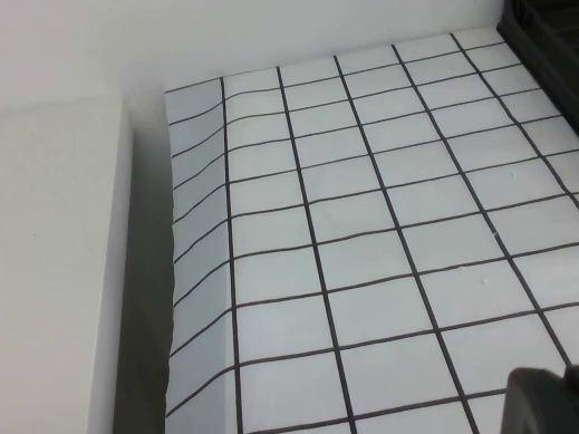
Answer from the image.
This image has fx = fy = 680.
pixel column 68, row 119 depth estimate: 0.526m.
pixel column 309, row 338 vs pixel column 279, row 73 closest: Pixel column 309, row 338.
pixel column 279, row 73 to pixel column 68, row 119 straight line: 0.166m.
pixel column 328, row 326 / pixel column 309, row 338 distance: 0.011m.
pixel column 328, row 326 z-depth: 0.315m.
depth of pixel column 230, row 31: 0.531m.
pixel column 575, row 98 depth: 0.422m.
